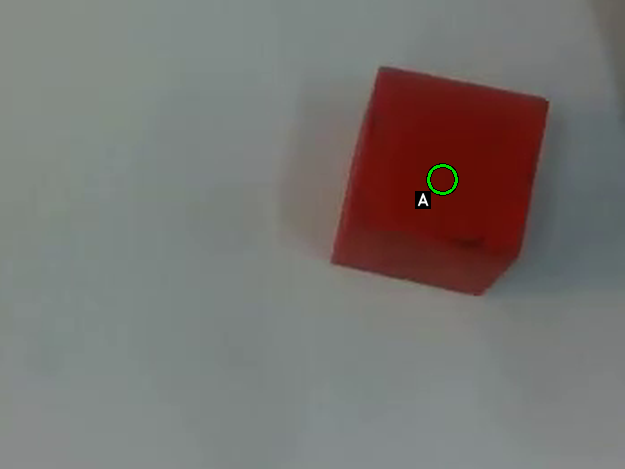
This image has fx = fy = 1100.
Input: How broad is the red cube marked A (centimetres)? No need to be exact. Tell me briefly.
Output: The real-world width of the red cube marked A is close to 5 centimeters.
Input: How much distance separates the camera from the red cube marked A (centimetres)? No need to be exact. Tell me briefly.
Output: The z-distance from the camera to the red cube marked A is 31 centimeters.
